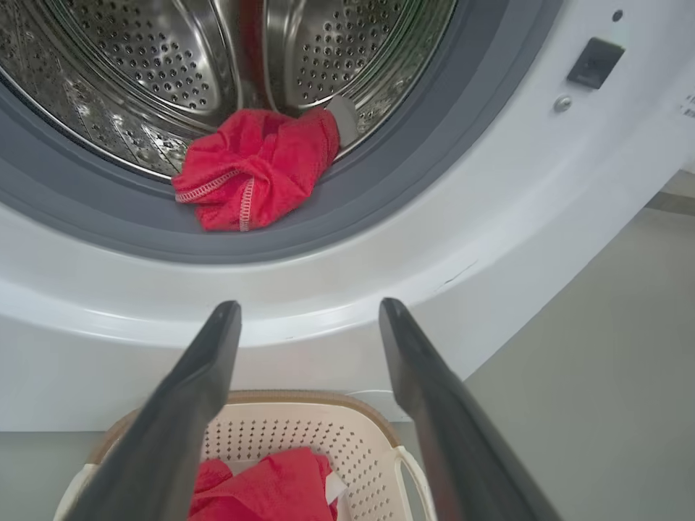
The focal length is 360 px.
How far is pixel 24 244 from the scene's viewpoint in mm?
214

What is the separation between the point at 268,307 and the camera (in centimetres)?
29.9

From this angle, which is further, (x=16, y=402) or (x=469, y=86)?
(x=16, y=402)

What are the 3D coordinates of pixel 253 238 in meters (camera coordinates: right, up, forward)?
(-0.069, 0.016, 0.254)

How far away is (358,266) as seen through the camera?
0.286 metres

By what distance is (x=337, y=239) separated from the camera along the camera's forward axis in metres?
0.269

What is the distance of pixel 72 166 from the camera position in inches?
8.80

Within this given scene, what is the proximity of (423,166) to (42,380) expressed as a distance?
0.382 metres

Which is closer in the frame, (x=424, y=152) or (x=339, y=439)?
(x=424, y=152)

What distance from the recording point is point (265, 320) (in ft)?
0.988

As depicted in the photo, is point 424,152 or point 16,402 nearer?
point 424,152

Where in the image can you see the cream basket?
(310, 427)

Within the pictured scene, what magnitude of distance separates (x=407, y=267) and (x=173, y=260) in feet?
0.589

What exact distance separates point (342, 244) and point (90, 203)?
0.176 m

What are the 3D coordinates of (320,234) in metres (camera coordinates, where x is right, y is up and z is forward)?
(-0.020, 0.019, 0.263)

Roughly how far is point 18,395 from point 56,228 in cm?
22.8

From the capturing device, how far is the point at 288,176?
239mm

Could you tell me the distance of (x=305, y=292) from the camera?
0.296 m
